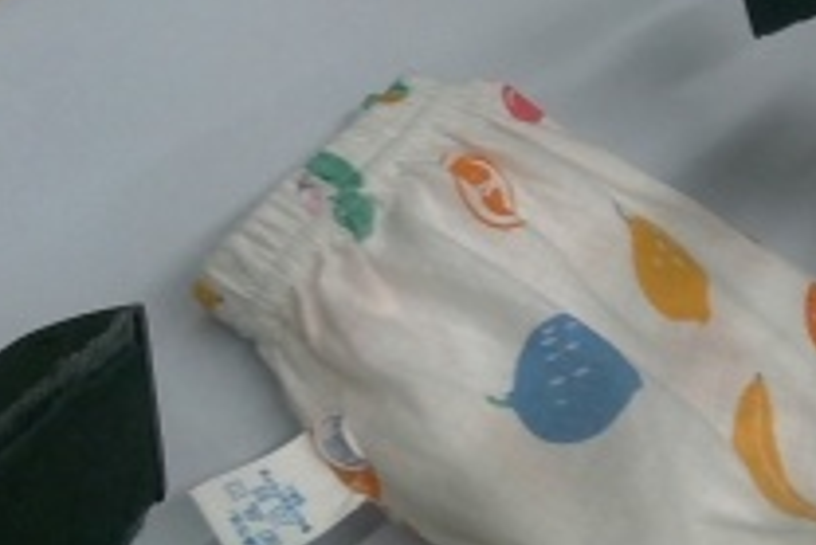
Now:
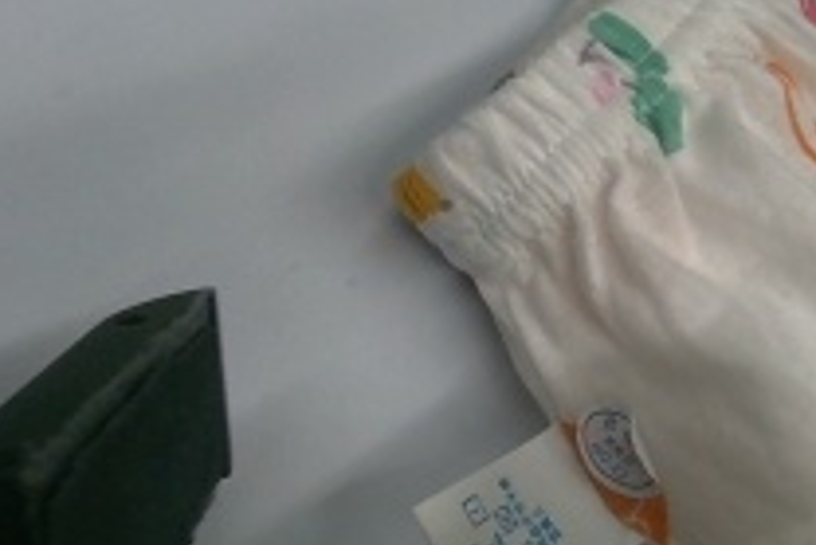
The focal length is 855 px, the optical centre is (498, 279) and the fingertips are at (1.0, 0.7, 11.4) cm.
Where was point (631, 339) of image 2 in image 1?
[340, 368]
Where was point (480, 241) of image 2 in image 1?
[247, 319]
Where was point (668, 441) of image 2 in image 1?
[367, 430]
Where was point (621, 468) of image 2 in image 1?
[344, 453]
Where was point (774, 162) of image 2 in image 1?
[434, 235]
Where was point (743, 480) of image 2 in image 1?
[418, 448]
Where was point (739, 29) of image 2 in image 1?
[435, 139]
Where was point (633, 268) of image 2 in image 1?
[332, 322]
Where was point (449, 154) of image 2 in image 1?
[215, 267]
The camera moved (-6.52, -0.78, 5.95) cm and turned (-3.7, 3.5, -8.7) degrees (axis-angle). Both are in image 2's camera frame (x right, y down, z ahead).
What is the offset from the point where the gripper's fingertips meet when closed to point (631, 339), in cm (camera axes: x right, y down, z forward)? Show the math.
Same point in image 1: (340, 368)
Lens distortion: small
Corrected for the turn = (340, 368) rotated by (3.7, -3.5, 8.7) degrees = (279, 284)
Disparity in x = 279 - 631 = -352 px
Pixels from centre = 279 - 498 = -219 px
Depth = (focal length * move right - pixels from centre * move ahead) / disparity = (855 * (-6.52) - (-219) * 5.95) / (-352) = (-5574.6 - (-1303.05)) / (-352) = -4271.55 / (-352) = 12.1 cm
Right of the camera = (x - centre x) * depth / focal length = (631 - 498) * 12.1 / 855 = 1.9 cm
Down from the camera = (y - centre y) * depth / focal length = (339 - 279) * 12.1 / 855 = 0.8 cm
Offset = (right, down, depth) - fingertips = (1.9, 0.8, 12.1) - (1.0, 0.7, 11.4) = (0.9, 0.1, 0.7) cm
Is that point where the fingertips would close? maybe
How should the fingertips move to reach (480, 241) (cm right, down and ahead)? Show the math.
Same point in image 1: (247, 319)
Lens distortion: small
Corrected for the turn = (247, 319) rotated by (3.7, -3.5, 8.7) degrees = (190, 221)
Disparity in x = 190 - 480 = -290 px
Pixels from centre = 190 - 498 = -308 px
Depth = (focal length * move right - pixels from centre * move ahead) / disparity = (855 * (-6.52) - (-308) * 5.95) / (-290) = (-5574.6 - (-1832.6)) / (-290) = -3742 / (-290) = 12.9 cm
Right of the camera = (x - centre x) * depth / focal length = (480 - 498) * 12.9 / 855 = -0.3 cm
Down from the camera = (y - centre y) * depth / focal length = (241 - 279) * 12.9 / 855 = -0.6 cm
Offset = (right, down, depth) - fingertips = (-0.3, -0.6, 12.9) - (1.0, 0.7, 11.4) = (-1.3, -1.3, 1.5) cm
Is that point where the fingertips would close? no
